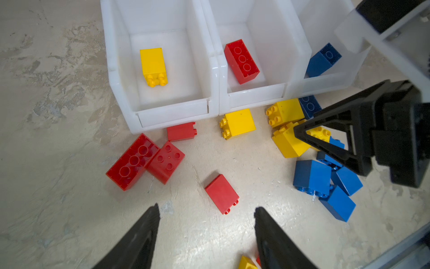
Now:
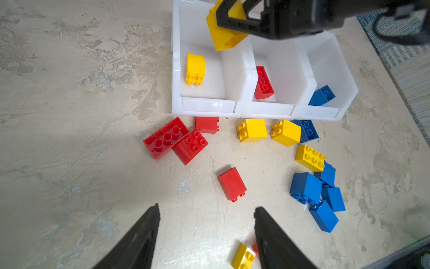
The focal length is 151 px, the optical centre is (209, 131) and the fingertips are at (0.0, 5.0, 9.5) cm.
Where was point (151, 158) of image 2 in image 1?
[121, 189]
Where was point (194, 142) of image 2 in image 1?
[167, 158]
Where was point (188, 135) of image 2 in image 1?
[158, 152]
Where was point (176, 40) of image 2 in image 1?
[111, 42]
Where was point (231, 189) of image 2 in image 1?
[221, 201]
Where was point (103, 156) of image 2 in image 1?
[70, 198]
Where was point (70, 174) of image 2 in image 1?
[39, 227]
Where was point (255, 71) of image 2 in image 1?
[223, 55]
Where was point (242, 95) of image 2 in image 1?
[213, 91]
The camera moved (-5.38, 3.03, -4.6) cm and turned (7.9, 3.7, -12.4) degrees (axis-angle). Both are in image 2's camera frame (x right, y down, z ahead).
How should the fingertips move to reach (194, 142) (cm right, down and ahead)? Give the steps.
Same point in image 1: (167, 158)
Lens distortion: small
Corrected for the turn = (167, 158) rotated by (-7.9, -3.7, 12.4) degrees = (147, 169)
Shift in x = 147 − 194 = -47 px
Pixels from centre = 147 − 209 = -62 px
Depth = (focal length × move right − pixels from centre × move ahead) ÷ shift = (151 × (-5.38) − (-62) × (-4.6)) ÷ (-47) = (-812.38 − 285.2) ÷ (-47) = -1097.58 ÷ (-47) = 23.4 cm
Right of the camera = (x − centre x) × depth ÷ focal length = (194 − 209) × 23.4 ÷ 151 = -2.3 cm
Down from the camera = (y − centre y) × depth ÷ focal length = (142 − 131) × 23.4 ÷ 151 = 1.7 cm
From the fingertips = (right, down, depth) − fingertips = (-2.3, 1.7, 23.4) − (0.0, 5.0, 9.5) = (-2.3, -3.3, 13.9) cm
Would the fingertips close on that exact spot? no
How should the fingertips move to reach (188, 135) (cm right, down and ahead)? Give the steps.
Same point in image 1: (158, 152)
Lens distortion: small
Corrected for the turn = (158, 152) rotated by (-7.9, -3.7, 12.4) degrees = (140, 161)
Shift in x = 140 − 188 = -48 px
Pixels from centre = 140 − 209 = -69 px
Depth = (focal length × move right − pixels from centre × move ahead) ÷ shift = (151 × (-5.38) − (-69) × (-4.6)) ÷ (-48) = (-812.38 − 317.4) ÷ (-48) = -1129.78 ÷ (-48) = 23.5 cm
Right of the camera = (x − centre x) × depth ÷ focal length = (188 − 209) × 23.5 ÷ 151 = -3.3 cm
Down from the camera = (y − centre y) × depth ÷ focal length = (135 − 131) × 23.5 ÷ 151 = 0.6 cm
From the fingertips = (right, down, depth) − fingertips = (-3.3, 0.6, 23.5) − (0.0, 5.0, 9.5) = (-3.3, -4.4, 14.0) cm
Would the fingertips close on that exact spot? no
